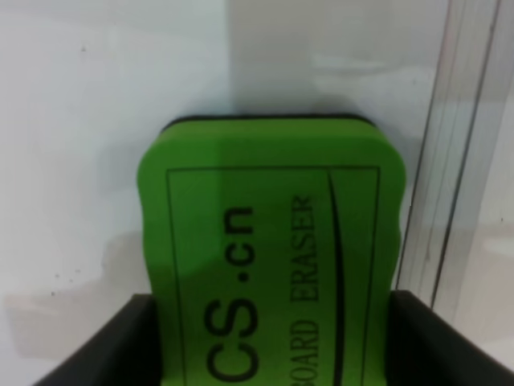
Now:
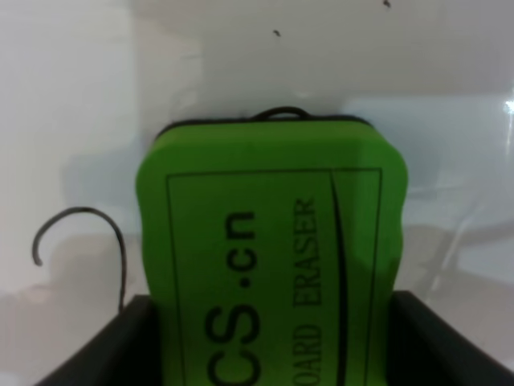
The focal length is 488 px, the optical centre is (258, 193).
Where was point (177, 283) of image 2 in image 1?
moved
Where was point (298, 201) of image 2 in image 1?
moved
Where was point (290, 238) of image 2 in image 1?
moved
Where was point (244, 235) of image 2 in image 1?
moved
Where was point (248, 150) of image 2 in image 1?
moved
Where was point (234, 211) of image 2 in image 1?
moved
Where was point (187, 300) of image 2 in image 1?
on the gripper
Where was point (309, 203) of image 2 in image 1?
moved
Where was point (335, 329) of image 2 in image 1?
moved
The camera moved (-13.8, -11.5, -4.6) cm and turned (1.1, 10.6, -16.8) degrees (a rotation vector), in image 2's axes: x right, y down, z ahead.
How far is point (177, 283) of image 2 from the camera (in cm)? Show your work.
Same point in image 1: it moved, so can't triangulate
Depth ≈ 10.6 cm
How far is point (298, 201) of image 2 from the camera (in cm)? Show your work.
Same point in image 1: it moved, so can't triangulate
Depth ≈ 10.2 cm
